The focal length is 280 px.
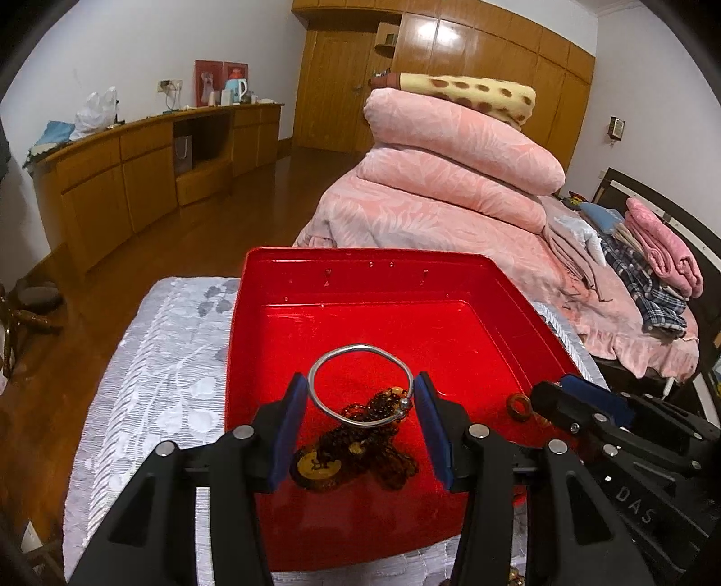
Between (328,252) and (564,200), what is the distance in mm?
2453

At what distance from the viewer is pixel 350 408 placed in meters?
0.192

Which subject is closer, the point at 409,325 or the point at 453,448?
the point at 453,448

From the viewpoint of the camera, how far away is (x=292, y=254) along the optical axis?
0.231 meters

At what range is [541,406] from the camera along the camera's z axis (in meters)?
0.119

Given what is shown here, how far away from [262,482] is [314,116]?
3951 millimetres

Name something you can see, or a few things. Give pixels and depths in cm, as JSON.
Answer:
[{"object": "red tray", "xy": [280, 266], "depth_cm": 23.7}]

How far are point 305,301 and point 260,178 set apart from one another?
7.034 ft

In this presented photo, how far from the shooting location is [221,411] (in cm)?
17.5

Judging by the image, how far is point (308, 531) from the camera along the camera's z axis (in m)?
0.124

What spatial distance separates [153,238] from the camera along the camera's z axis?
1136 mm

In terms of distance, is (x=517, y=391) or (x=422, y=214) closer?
(x=517, y=391)

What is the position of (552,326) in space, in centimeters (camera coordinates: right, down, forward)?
(26.8, 2.7, 32.0)

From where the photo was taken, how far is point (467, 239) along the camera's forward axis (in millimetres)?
637

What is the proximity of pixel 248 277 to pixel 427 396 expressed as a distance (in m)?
0.163

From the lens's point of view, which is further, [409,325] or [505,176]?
[505,176]

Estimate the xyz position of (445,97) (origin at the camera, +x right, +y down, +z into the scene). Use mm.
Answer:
(250, -615, 613)

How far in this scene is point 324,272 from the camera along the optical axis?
0.252 metres
